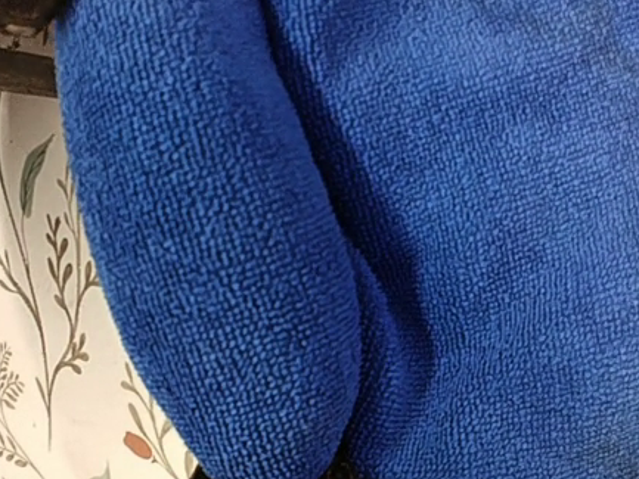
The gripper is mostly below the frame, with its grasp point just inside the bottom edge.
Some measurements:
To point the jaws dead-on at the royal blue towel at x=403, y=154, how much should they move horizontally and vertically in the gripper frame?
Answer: 25 mm to the right, 56 mm up.
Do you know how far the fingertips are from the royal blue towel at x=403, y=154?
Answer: 67 mm.
